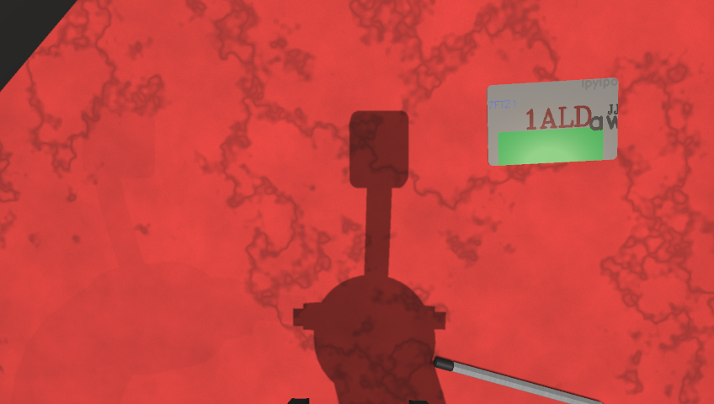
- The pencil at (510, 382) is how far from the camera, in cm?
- 28.4 cm
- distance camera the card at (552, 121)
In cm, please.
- 26.9 cm
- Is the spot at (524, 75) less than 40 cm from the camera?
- yes
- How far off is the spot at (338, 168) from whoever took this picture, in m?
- 0.279 m
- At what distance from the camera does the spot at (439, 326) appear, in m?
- 0.288 m
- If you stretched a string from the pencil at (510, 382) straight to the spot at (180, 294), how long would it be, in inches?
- 9.7 in
